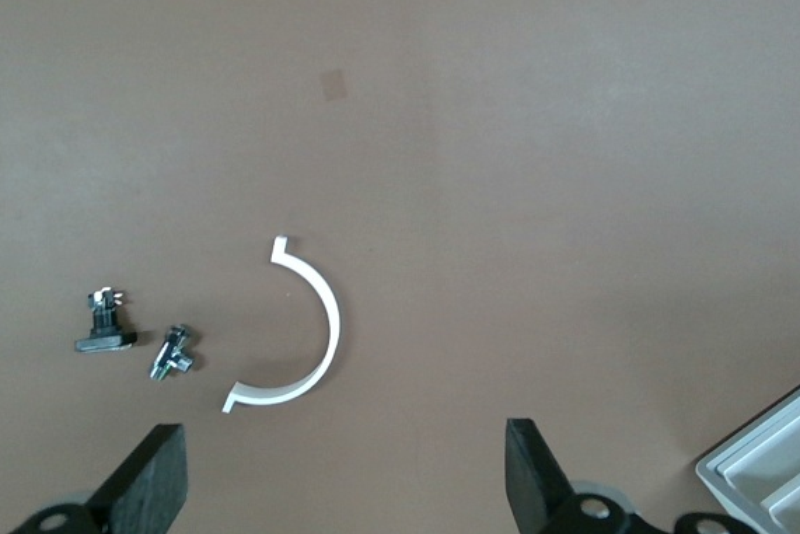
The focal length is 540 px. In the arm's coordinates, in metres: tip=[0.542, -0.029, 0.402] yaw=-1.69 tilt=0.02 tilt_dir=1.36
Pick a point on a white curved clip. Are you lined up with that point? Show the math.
White curved clip: at (245, 394)
Going straight down, the gripper lands at: (382, 255)
Error right in the image: about -0.145 m
Error up in the image: about -0.144 m
Image right, in the arm's axes = (cos(yaw), sin(yaw)) = (cos(-1.69), sin(-1.69)) = (-0.119, -0.993)
Image up, in the arm's axes = (-sin(yaw), cos(yaw)) = (0.993, -0.119)
Move = error right * image right + error up * image up = -0.145 * (-0.119, -0.993) + (-0.144) * (0.993, -0.119) = (-0.126, 0.161) m
New position = tip + move = (0.542, -0.029) + (-0.126, 0.161) = (0.416, 0.132) m
Length of the move = sqrt((-0.126)^2 + 0.161^2) = 0.204 m
Lined up (within 0.02 m)? 0.204 >= 0.02, so no
